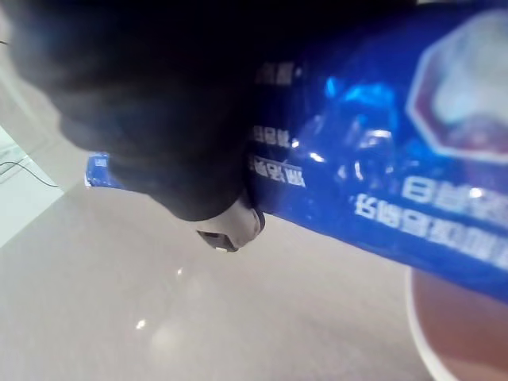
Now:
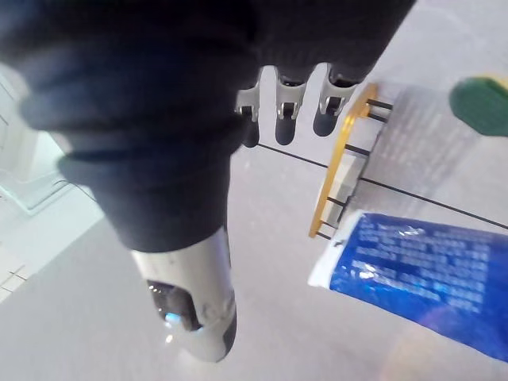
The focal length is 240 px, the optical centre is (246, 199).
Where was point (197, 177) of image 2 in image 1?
on the gripper
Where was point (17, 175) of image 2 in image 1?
out of view
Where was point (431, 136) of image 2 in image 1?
hidden
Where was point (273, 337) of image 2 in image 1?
[233, 313]
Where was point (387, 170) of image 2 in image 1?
hidden
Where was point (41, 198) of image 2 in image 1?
out of view
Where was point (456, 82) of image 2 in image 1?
hidden
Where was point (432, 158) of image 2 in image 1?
hidden
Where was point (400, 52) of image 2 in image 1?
hidden
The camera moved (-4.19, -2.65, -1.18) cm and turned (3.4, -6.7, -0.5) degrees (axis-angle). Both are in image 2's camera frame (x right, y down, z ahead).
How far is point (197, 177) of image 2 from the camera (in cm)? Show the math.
In image 1: it moves with the camera, so can't triangulate
Depth ≈ 5.2 cm
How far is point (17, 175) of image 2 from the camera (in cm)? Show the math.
In image 1: out of view, so can't triangulate
Depth ≈ 127.7 cm
